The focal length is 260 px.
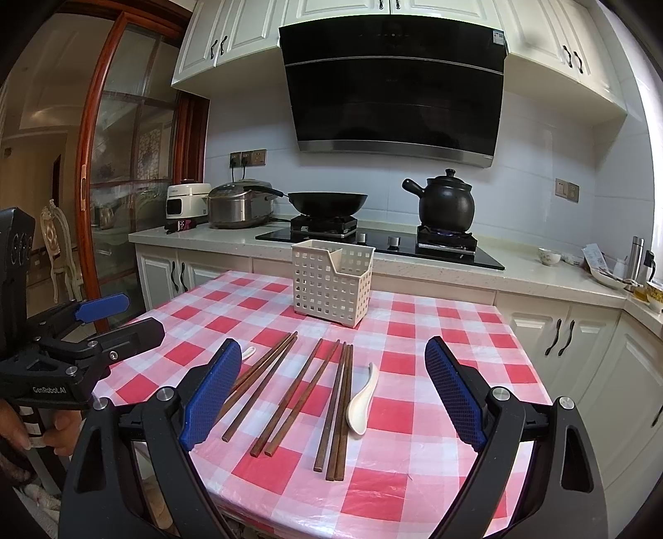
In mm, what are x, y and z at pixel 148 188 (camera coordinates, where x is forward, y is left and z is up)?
(1188, 1119, 516)

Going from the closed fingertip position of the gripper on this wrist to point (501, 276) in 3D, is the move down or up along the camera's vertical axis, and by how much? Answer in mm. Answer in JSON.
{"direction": "up", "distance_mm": 30}

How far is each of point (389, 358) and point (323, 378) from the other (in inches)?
4.68

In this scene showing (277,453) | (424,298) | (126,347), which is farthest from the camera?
(424,298)

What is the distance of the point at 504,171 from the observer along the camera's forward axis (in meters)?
0.957

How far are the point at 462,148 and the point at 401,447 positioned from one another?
109.6 cm

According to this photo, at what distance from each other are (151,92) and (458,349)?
1857 mm

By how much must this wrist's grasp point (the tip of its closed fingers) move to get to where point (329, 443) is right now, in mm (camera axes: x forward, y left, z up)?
(108, 5, -149)

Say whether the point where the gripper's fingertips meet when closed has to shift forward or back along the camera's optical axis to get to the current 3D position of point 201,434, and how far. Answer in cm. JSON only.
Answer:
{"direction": "back", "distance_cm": 6.2}

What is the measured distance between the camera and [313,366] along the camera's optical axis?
37.2cm

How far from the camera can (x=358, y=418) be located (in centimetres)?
25.9

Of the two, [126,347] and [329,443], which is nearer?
[126,347]

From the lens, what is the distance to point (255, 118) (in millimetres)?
1233

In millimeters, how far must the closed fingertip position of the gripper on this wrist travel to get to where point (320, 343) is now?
316

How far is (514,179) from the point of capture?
37.48 inches

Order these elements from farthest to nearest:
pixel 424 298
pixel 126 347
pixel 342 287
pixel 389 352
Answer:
pixel 424 298, pixel 342 287, pixel 389 352, pixel 126 347

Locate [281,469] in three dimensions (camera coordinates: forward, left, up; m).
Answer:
(0.198, 0.052, -0.196)

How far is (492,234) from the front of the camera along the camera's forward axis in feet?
3.489

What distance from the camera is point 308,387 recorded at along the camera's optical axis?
32.2 centimetres

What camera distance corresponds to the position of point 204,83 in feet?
3.294

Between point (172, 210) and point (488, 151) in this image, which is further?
point (172, 210)

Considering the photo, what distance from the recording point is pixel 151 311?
0.484m

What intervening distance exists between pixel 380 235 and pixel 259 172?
31.95 inches

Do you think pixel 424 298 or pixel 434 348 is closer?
pixel 434 348

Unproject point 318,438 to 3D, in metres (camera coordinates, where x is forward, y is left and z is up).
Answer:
(0.243, 0.017, -0.183)

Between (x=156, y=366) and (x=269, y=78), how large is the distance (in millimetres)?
1406

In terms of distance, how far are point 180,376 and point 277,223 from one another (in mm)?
1026
